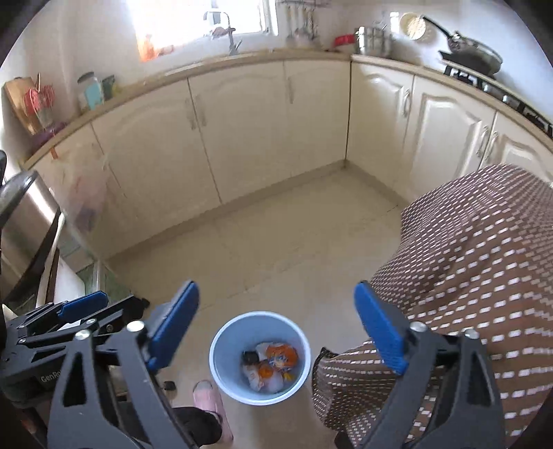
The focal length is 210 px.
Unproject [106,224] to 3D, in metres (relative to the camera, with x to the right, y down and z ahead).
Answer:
(-0.833, -0.008, 0.810)

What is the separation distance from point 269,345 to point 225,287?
33.5cm

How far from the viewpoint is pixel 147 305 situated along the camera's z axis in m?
0.793

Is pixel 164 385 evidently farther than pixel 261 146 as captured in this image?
No

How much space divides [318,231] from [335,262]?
0.193m

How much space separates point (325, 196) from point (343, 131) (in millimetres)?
435

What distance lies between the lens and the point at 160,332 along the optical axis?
0.075 metres

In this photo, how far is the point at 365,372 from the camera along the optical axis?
0.555 feet

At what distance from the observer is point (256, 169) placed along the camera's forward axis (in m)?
1.083

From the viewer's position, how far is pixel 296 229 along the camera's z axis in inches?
41.67

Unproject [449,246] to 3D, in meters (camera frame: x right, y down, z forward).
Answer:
(0.175, 0.021, 0.162)

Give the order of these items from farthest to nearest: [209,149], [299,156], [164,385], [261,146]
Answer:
[299,156]
[261,146]
[209,149]
[164,385]

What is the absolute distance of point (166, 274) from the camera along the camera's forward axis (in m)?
0.925

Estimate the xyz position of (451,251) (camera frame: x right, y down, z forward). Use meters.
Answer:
(0.172, 0.025, 0.155)

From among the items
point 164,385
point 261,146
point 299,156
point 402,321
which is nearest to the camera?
point 402,321

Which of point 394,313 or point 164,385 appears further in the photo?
point 164,385

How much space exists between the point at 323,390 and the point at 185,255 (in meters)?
0.895

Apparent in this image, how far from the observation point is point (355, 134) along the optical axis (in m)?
1.168

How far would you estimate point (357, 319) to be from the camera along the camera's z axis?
71.5 cm

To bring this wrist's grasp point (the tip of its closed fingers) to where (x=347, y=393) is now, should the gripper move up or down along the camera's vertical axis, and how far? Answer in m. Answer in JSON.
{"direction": "down", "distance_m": 0.182}

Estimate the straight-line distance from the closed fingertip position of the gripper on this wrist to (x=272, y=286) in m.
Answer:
0.756

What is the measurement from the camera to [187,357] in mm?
651

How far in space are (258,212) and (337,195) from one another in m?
0.472

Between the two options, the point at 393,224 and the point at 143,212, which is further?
the point at 393,224

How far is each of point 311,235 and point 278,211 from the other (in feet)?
0.780

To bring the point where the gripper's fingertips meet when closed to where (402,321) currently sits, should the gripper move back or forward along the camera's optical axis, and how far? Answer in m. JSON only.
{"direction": "back", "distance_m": 0.056}

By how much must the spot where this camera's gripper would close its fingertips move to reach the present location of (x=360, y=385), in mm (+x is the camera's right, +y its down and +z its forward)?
(95, 144, 48)
